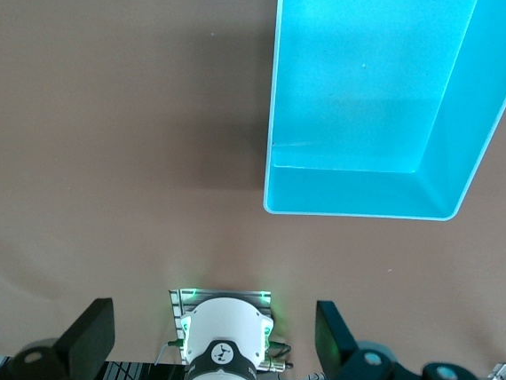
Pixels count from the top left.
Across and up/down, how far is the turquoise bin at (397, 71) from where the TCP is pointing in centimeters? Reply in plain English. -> The planar move that aligns the end effector with the turquoise bin at (397, 71) is 20.9 cm to the right and 16.9 cm up.
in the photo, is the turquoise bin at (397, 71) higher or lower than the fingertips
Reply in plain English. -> In the photo, the turquoise bin at (397, 71) appears higher than the fingertips.
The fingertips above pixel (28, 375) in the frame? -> Yes.
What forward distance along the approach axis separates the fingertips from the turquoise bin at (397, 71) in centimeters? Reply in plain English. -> Ignoring sideways offset, the turquoise bin at (397, 71) is ahead of the fingertips along the gripper's pointing direction by 28.3 cm.
